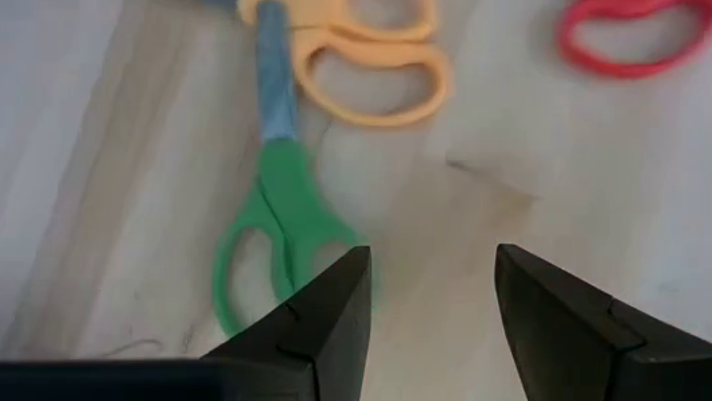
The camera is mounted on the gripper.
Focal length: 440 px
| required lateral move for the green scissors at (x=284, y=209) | left |
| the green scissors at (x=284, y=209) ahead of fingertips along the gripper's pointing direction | 4.2 centimetres |
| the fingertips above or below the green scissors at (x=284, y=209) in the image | below |
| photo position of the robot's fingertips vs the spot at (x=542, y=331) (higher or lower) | higher |
